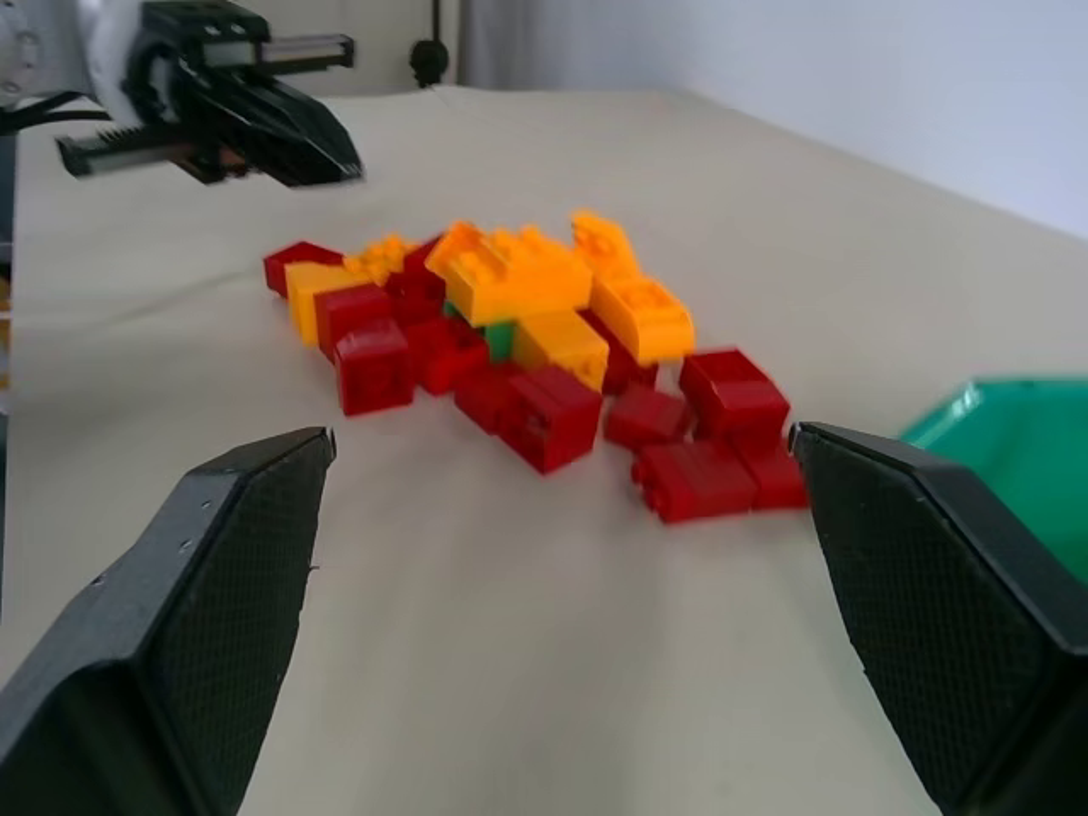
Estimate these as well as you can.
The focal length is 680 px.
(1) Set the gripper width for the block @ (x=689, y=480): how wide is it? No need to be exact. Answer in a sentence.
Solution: In reality, the block @ (x=689, y=480) is 4 cm wide.
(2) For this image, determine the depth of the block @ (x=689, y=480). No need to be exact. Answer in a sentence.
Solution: Relative to the camera, the block @ (x=689, y=480) sits at a depth of 26 cm.
